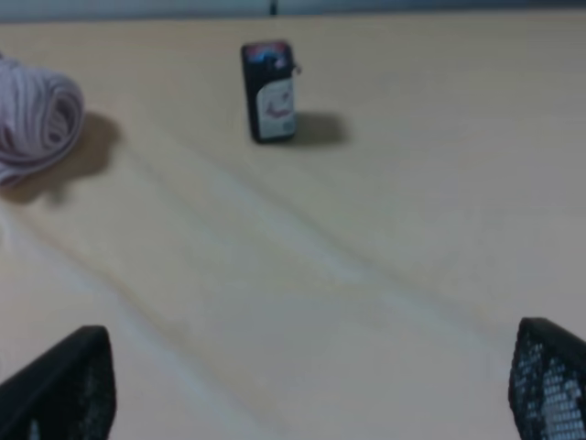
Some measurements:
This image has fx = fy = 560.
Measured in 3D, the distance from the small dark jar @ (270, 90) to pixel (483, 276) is nine inches.
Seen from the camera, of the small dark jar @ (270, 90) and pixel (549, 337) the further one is the small dark jar @ (270, 90).
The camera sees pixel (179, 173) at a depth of nineteen inches.
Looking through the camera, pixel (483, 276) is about seventeen inches away.
